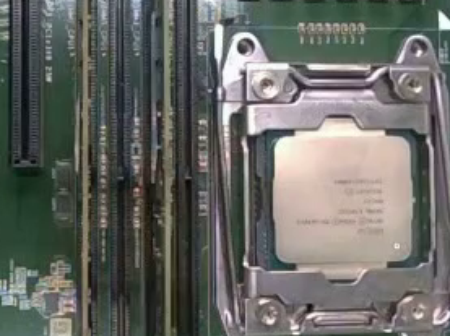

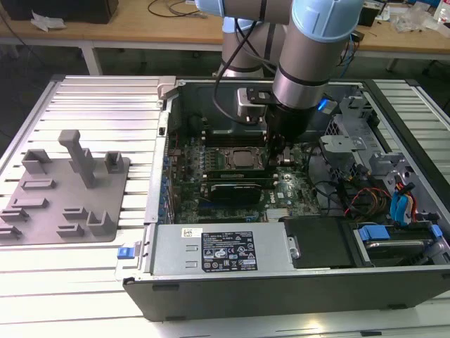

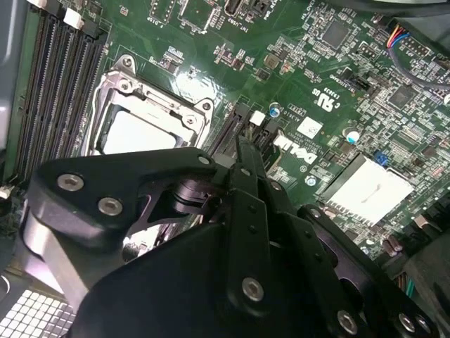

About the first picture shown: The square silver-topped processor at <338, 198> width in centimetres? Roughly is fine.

4

